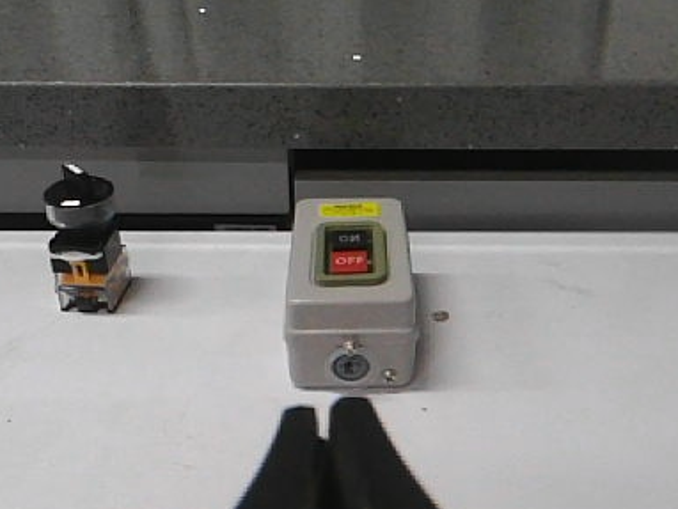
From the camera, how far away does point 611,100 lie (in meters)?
0.47

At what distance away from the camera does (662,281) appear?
0.48 meters

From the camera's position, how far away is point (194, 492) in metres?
0.34

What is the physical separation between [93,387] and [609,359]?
24.1 centimetres

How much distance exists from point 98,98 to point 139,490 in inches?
9.18

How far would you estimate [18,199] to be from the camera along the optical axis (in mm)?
530

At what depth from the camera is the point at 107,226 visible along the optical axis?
0.44m

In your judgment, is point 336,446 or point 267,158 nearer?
point 336,446

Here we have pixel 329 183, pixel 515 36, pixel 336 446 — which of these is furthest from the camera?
pixel 515 36

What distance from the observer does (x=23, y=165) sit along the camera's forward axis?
516 millimetres

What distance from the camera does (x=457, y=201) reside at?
522 mm

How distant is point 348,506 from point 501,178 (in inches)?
17.40

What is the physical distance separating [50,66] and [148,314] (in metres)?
0.17

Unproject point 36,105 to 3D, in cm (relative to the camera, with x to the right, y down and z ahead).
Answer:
(-17.0, -8.4, 48.7)

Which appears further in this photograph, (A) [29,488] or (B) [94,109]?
(B) [94,109]

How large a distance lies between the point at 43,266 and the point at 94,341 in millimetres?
88

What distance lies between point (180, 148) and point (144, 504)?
0.23 m

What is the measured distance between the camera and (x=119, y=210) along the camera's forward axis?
53.2 centimetres

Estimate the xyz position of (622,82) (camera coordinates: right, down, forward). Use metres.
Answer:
(0.152, -0.093, 0.474)

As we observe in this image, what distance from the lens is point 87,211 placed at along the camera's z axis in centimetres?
42.4

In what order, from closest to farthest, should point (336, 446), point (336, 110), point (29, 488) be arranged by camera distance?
point (336, 446) → point (29, 488) → point (336, 110)

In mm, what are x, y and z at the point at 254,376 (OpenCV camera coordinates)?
(-39, 57, 408)
